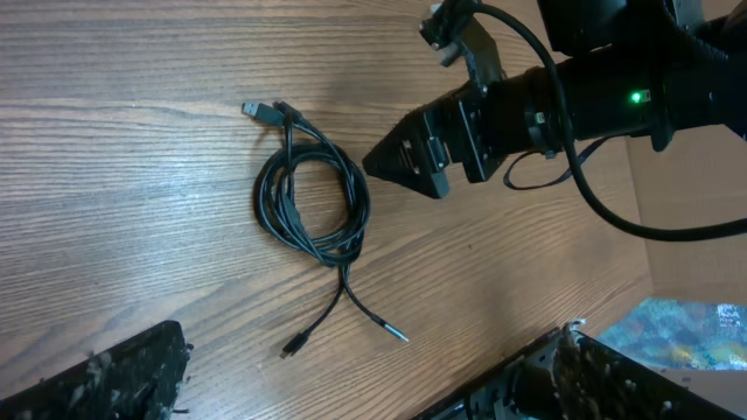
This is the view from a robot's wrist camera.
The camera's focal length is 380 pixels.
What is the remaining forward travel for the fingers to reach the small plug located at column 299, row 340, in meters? 0.201 m.
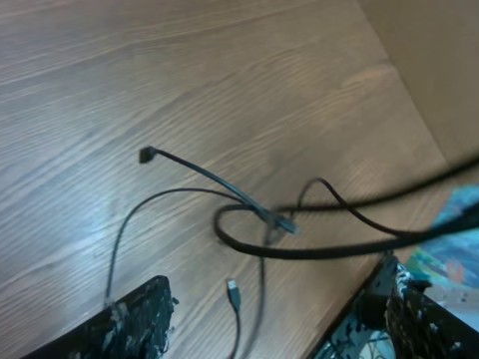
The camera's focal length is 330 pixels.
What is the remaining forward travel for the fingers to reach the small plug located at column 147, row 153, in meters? 0.382 m.
